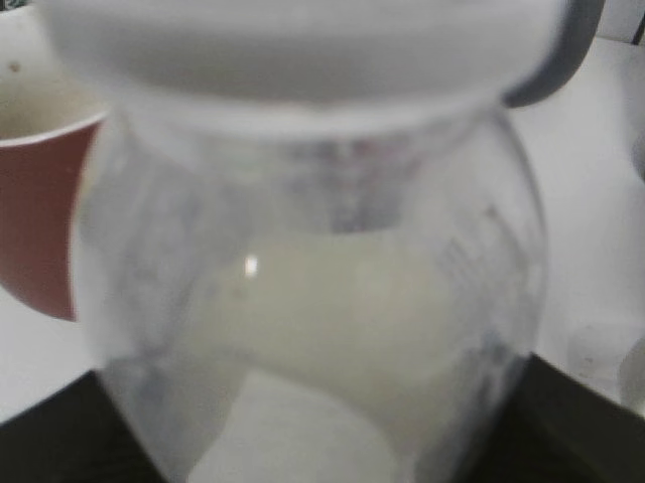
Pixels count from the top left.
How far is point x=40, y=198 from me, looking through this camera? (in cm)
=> 12.5 cm
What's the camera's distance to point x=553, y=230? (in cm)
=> 19.9 cm
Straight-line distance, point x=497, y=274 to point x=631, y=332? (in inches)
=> 1.8 in
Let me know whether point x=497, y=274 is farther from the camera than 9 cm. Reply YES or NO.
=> YES
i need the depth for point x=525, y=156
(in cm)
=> 22.8 cm
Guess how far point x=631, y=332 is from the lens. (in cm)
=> 16.9 cm
